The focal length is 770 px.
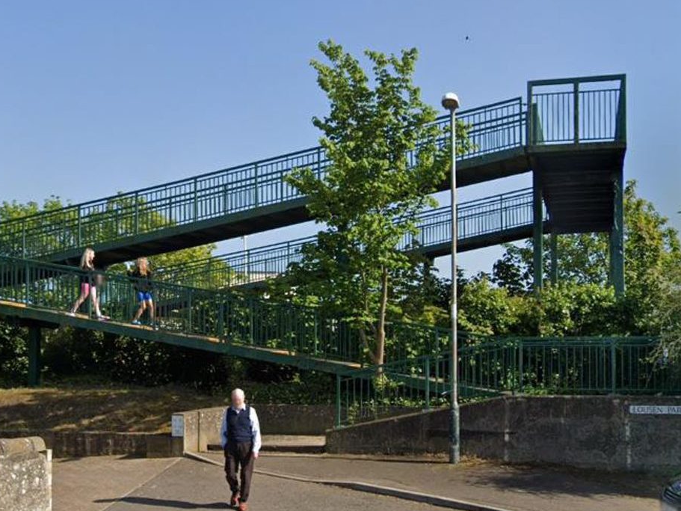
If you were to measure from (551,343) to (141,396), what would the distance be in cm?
996

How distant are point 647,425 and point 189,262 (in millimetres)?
15470

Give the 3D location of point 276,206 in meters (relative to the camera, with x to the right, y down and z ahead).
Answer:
(-1.56, -1.18, 18.63)

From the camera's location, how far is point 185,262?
2851cm

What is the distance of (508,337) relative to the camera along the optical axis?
47.1ft

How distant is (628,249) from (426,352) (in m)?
13.2

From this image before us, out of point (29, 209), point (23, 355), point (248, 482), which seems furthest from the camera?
point (29, 209)

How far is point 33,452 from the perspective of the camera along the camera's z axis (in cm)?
824

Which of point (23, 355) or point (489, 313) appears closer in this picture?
point (489, 313)

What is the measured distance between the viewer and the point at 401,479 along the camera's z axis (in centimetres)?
1144

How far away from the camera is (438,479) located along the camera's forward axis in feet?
37.5

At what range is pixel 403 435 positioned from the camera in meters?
13.3

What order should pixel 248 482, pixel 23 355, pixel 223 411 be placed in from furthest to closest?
pixel 23 355 → pixel 223 411 → pixel 248 482

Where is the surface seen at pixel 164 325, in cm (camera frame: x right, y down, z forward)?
(-408, 161, 1774)

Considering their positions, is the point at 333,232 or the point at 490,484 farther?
the point at 333,232

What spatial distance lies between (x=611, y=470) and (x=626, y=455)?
1.12 feet

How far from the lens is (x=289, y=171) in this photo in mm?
18526

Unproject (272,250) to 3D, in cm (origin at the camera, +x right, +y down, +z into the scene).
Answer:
(-191, -15, 2153)

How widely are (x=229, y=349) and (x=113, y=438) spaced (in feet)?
12.0

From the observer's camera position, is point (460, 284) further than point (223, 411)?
Yes

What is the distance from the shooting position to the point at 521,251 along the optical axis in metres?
26.0

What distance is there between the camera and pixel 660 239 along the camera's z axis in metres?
27.8

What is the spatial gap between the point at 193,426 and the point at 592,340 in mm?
7113
